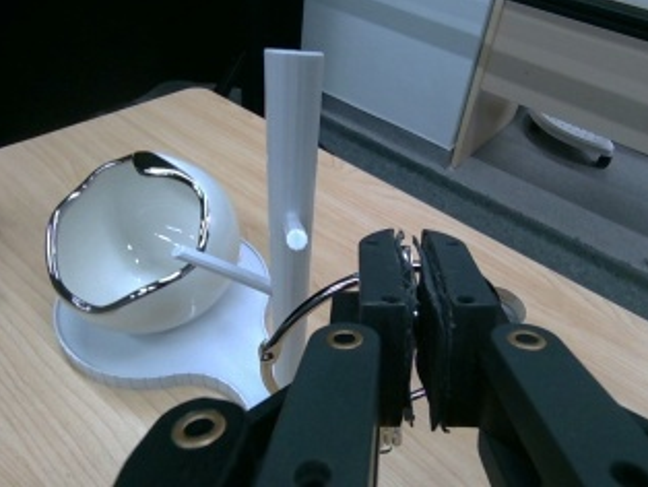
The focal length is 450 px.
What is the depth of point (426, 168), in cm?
169.8
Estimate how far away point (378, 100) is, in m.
1.747
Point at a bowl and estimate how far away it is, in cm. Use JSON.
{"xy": [149, 205], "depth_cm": 36.5}
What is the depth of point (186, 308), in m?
0.314
